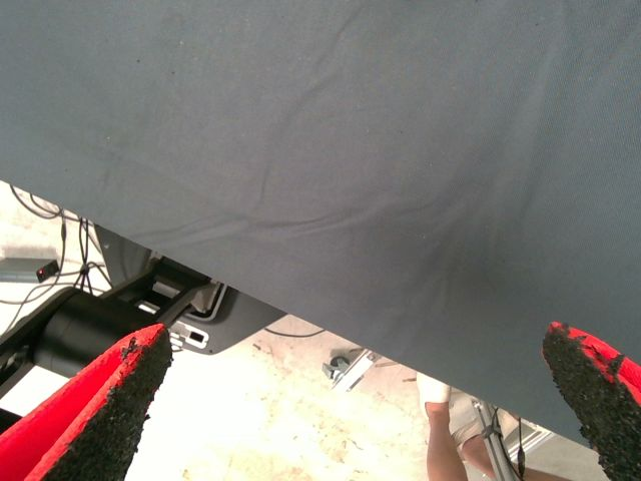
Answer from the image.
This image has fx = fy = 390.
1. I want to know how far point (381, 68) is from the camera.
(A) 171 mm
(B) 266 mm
(B) 266 mm
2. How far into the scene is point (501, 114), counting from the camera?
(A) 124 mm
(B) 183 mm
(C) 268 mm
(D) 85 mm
(C) 268 mm
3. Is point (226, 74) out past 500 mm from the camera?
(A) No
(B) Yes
(A) No
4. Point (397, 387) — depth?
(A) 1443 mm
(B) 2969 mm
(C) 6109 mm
(A) 1443 mm
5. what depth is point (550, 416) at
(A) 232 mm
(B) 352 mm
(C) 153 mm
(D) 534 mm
(B) 352 mm
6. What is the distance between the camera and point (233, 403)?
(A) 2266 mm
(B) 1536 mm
(B) 1536 mm
